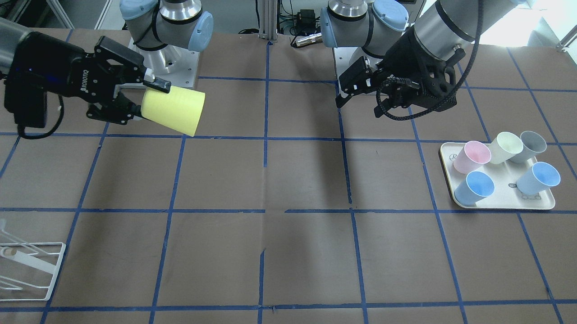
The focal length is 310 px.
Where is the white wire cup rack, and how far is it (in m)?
(23, 258), 0.647 m
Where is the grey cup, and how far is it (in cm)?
(533, 145), 93.4 cm
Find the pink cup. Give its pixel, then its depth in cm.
(473, 154), 92.2 cm
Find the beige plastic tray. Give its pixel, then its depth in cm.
(474, 180), 87.3 cm
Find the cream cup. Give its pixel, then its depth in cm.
(506, 145), 93.9 cm
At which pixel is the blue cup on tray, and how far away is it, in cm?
(538, 178), 88.0 cm
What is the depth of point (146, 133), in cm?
95.5
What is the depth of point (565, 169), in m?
0.96
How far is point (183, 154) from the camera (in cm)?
93.2
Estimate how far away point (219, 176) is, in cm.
89.9
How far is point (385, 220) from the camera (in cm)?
85.4
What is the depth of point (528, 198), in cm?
90.6
